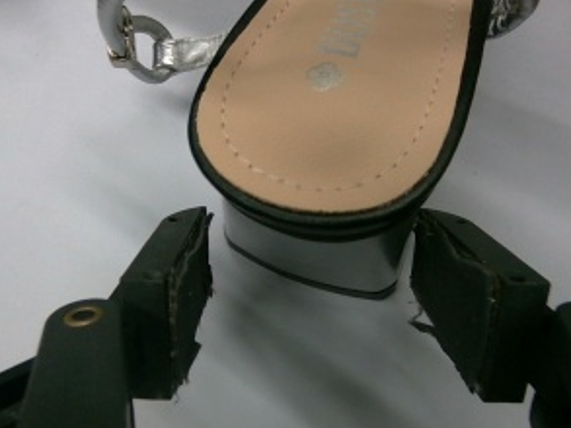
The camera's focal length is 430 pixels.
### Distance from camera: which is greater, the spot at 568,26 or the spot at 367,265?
It would be the spot at 568,26.

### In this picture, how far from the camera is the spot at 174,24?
16.8 cm.

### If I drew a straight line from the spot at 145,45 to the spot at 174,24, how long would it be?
I get 1.6 cm.

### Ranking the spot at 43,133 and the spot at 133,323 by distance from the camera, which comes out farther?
The more distant is the spot at 43,133.

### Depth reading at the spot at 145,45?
The depth is 16.3 cm.

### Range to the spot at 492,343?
It's 6.6 cm away.

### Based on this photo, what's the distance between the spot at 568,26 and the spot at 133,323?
I'd say 17.6 cm.

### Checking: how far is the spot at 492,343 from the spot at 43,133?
15.1 cm or so.

